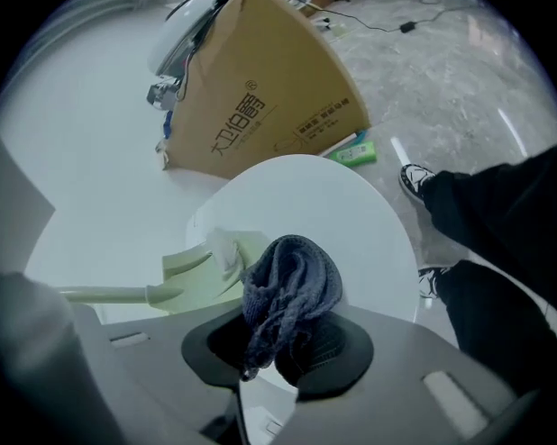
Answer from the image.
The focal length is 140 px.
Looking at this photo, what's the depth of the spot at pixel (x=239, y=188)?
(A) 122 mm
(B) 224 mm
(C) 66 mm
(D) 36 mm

B

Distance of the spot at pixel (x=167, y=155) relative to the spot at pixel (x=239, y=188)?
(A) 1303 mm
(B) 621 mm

B

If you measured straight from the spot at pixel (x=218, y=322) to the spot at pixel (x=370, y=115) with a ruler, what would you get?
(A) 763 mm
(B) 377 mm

A

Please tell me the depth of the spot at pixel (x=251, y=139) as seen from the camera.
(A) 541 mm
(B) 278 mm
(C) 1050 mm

A

